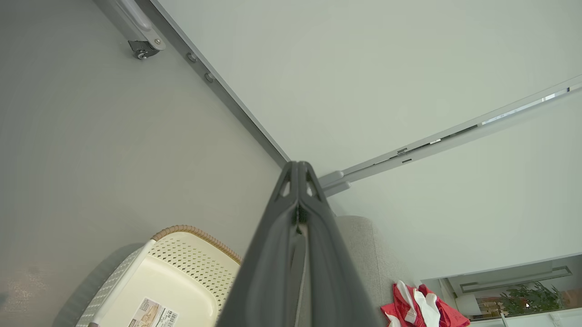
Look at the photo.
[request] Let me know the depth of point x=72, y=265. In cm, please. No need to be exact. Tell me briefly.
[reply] Point x=72, y=265 appears at a camera distance of 36 centimeters.
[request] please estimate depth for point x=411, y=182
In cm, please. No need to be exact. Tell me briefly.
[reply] Point x=411, y=182 is at a depth of 91 centimeters.
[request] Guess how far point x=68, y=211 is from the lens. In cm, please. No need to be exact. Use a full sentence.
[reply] The distance between the camera and point x=68, y=211 comes out to 38 centimeters.
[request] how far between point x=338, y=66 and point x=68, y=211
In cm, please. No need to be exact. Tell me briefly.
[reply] The distance from point x=338, y=66 to point x=68, y=211 is 73 centimeters.
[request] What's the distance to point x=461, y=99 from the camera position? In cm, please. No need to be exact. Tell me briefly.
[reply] Measured from the camera, point x=461, y=99 is 68 centimeters away.
